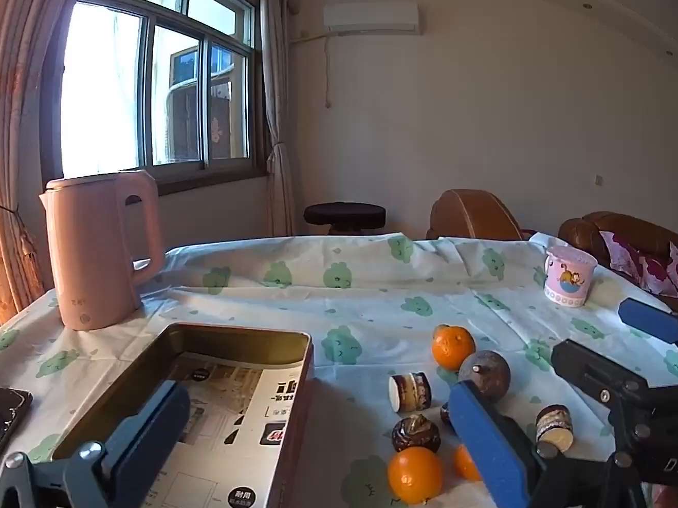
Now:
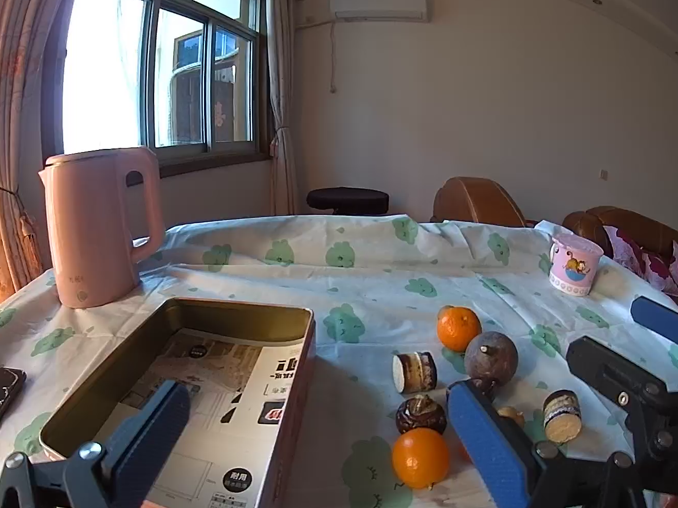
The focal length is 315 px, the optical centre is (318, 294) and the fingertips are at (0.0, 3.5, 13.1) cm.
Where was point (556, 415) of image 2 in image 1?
[548, 430]
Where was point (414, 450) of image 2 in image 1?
[408, 468]
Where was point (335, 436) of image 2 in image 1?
[334, 455]
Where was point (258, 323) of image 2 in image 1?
[258, 347]
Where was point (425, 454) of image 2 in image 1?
[420, 471]
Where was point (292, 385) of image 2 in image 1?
[292, 407]
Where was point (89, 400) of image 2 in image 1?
[97, 422]
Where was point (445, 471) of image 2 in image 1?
[439, 486]
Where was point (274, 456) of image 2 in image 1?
[276, 476]
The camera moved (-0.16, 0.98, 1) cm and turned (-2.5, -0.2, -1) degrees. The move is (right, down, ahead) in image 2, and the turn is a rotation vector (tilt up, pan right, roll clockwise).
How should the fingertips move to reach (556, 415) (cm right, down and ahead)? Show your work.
In image 1: (548, 430)
Lens distortion: too large to triangulate
Estimated depth ≈ 17.0 cm
Right of the camera ≈ 17.7 cm
Down from the camera ≈ 9.0 cm
Offset = (right, down, depth) - fingertips = (17.7, 9.0, 17.0) - (0.0, 3.5, 13.1) = (17.7, 5.5, 3.9) cm
Would the fingertips close on that exact spot? no
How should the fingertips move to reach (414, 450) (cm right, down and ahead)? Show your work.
In image 1: (408, 468)
Lens distortion: too large to triangulate
Estimated depth ≈ 16.1 cm
Right of the camera ≈ 5.6 cm
Down from the camera ≈ 9.1 cm
Offset = (right, down, depth) - fingertips = (5.6, 9.1, 16.1) - (0.0, 3.5, 13.1) = (5.6, 5.6, 3.0) cm
Would the fingertips close on that exact spot? no
